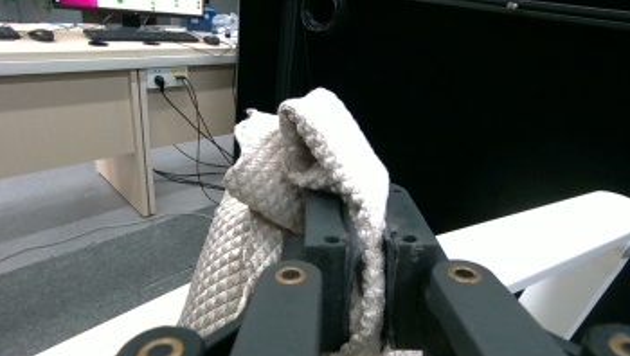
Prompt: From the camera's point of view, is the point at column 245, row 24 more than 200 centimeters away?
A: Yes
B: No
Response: B

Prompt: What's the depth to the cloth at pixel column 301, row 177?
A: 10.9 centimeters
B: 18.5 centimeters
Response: A

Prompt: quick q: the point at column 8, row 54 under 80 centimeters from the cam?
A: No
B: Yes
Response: A

